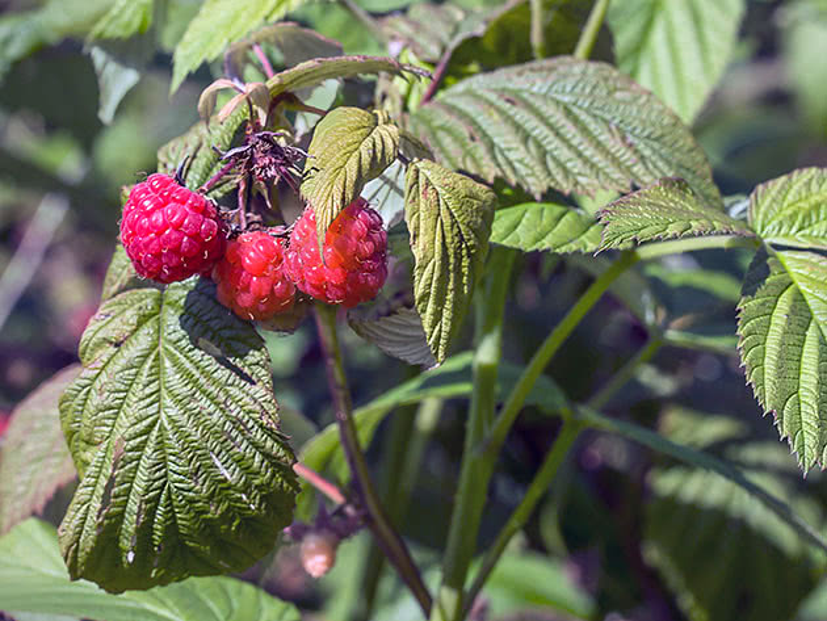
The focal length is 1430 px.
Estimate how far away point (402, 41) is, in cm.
30.1
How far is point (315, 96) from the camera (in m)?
0.27
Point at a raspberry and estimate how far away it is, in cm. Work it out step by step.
Pixel: (171, 230)
Edges: (131, 191), (209, 272)
Apparent size = √((209 - 131)² + (272 - 191)²) = 112 px
Actual size ≈ 1.8 cm
Distance = focal length · actual size / apparent size = 1430 · 1.8 / 112 = 23.0 cm
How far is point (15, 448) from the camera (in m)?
0.31
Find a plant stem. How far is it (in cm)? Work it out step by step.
Pixel: (360, 461)
Edges: (315, 309), (425, 613)
Apparent size = √((425 - 315)² + (613 - 309)²) = 323 px
Actual size ≈ 6.3 cm
Distance = focal length · actual size / apparent size = 1430 · 6.3 / 323 = 27.9 cm
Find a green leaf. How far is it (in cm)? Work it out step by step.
Pixel: (173, 441)
Edges: (168, 580), (176, 284)
Apparent size = √((176 - 168)² + (580 - 284)²) = 296 px
Actual size ≈ 5.0 cm
Distance = focal length · actual size / apparent size = 1430 · 5.0 / 296 = 24.2 cm
